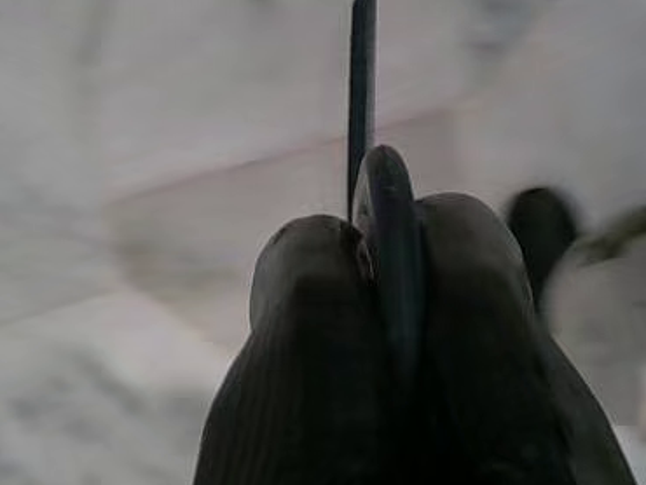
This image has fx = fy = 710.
Between point [437, 356] and point [142, 304], which is at greater depth?

It would be point [142, 304].

Is point [142, 379] farther from the camera than point [432, 323], or is it the other way around?

It's point [142, 379].

How far does point [432, 323] sit from point [262, 184]? Roughly is fine.

Estimated: 60 cm.

What distance is point [437, 311] from the camera at? Roughly is fine.

7 cm.

At what distance from the camera does point [262, 184] appear? Roughly is fine.

66 cm.

What's the spatial distance between point [437, 356] and point [524, 40]? Roughly is fine.

About 60 cm.

need distance point [142, 304] to point [142, 379]
Roughly is fine.

About 7 cm apart.

Point [524, 40] — depth? Roughly is fine.

About 61 cm.

